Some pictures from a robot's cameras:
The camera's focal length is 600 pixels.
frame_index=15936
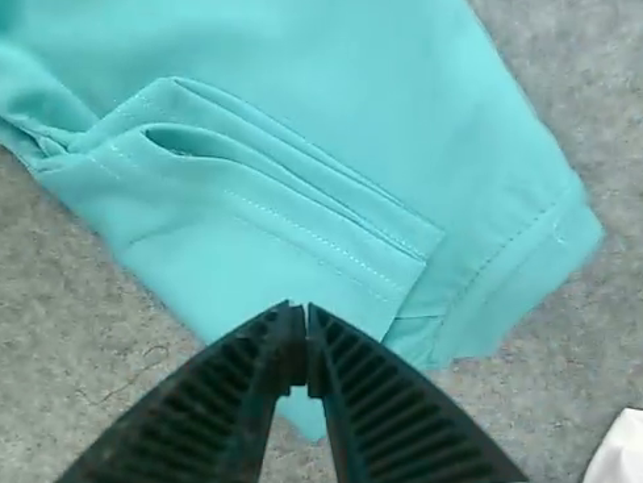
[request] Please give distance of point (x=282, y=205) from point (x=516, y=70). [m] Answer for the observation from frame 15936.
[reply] 0.089 m
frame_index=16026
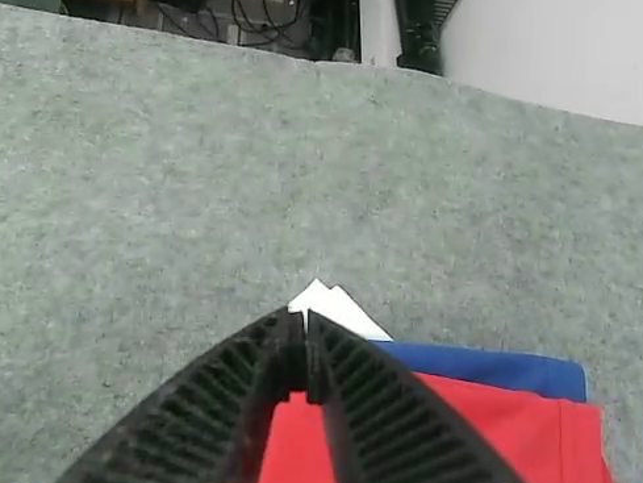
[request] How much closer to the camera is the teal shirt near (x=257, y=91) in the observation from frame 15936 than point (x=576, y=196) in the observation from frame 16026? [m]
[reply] 0.211 m
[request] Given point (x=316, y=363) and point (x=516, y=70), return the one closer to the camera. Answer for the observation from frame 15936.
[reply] point (x=316, y=363)
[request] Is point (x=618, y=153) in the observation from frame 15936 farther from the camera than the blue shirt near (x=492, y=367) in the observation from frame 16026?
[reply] no
